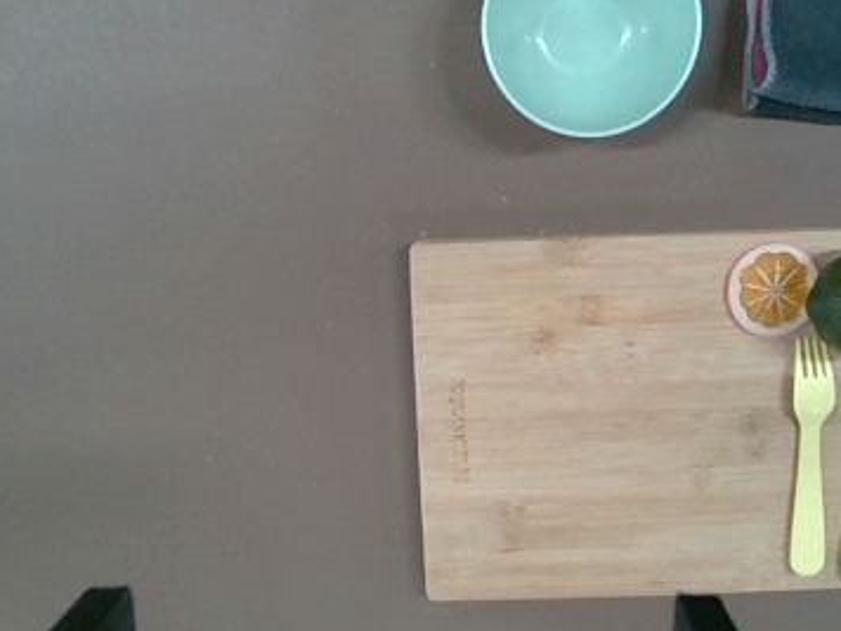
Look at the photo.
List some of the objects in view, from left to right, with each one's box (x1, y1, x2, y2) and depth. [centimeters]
- orange slice: [725, 243, 817, 338]; 55.7 cm
- yellow fork: [789, 338, 836, 577]; 56.3 cm

